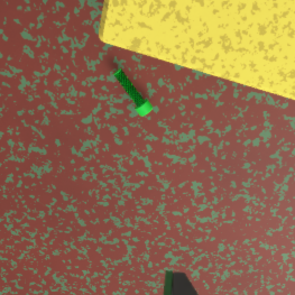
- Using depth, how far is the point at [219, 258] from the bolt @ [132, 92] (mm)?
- about 120 millimeters
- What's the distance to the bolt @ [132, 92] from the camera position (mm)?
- about 201 millimeters
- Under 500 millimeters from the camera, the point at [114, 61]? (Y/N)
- Y
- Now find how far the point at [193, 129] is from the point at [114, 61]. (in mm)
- about 51 millimeters
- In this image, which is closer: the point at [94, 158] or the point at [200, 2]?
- the point at [200, 2]
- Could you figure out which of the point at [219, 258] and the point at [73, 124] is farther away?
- the point at [219, 258]
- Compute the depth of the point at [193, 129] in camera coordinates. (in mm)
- about 214 millimeters
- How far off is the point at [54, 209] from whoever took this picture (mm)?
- about 247 millimeters
